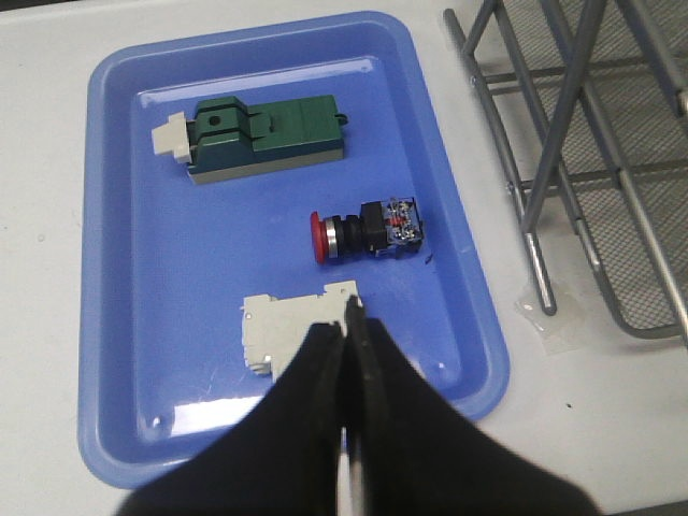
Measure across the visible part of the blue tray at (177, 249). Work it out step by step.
Physical span ~ 26.2 cm
Edge pixels: (83, 276), (459, 201)
Span in pixels = sqrt((459 - 83)**2 + (276 - 201)**2) = 383 px
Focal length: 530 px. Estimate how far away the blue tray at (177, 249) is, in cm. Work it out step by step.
Distance from the camera = focal length * physical span / span in pixels = 530 * 26.2 / 383 = 36.3 cm
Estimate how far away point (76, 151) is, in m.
0.43
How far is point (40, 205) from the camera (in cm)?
41.3
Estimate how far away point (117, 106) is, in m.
0.43
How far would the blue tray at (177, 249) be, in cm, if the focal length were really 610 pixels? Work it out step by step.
Distance from the camera = focal length * physical span / span in pixels = 610 * 26.2 / 383 = 41.7 cm
